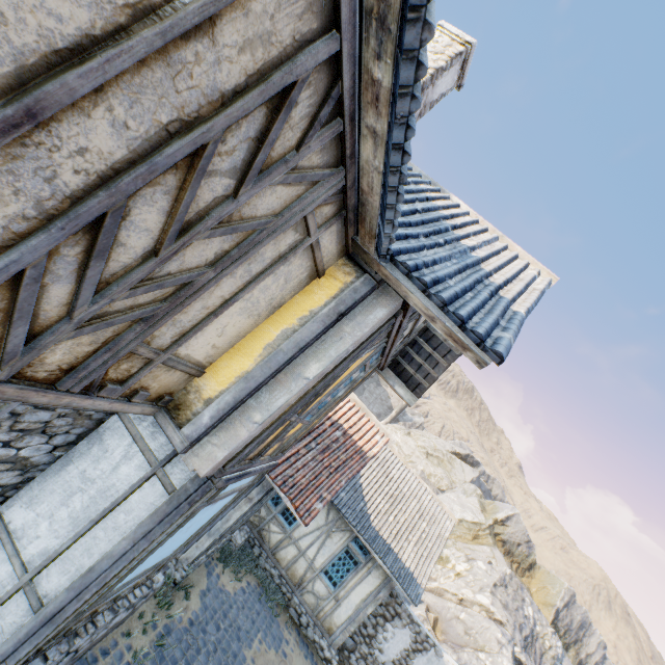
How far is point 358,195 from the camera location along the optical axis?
3.15 meters

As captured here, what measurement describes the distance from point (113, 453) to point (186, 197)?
3695 mm

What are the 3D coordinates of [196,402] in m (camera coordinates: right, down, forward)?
(-1.50, 0.78, 3.68)

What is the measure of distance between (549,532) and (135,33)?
101m

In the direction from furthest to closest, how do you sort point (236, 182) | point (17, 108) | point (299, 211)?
1. point (299, 211)
2. point (236, 182)
3. point (17, 108)

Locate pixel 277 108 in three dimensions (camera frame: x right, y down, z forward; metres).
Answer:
(-0.32, -1.31, 1.95)

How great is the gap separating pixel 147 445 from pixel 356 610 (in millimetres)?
11229

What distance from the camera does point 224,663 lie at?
24.7ft

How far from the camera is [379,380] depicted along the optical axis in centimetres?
4978

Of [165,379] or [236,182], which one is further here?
[165,379]

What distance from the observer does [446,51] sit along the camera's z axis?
659cm

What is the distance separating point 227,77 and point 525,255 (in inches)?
239

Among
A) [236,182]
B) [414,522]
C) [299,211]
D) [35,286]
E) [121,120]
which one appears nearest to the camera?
[121,120]

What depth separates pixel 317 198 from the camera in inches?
111

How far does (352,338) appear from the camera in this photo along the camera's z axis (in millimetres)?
3873

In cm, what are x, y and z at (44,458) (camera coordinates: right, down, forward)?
(-342, 150, 394)

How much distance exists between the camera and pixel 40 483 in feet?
13.4

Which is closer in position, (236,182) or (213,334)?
(236,182)

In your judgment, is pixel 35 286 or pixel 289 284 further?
pixel 289 284

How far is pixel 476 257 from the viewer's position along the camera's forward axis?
492cm

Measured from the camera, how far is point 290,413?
4.06m

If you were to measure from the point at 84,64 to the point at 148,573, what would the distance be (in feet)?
23.2

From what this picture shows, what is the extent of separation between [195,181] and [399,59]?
4.18 feet
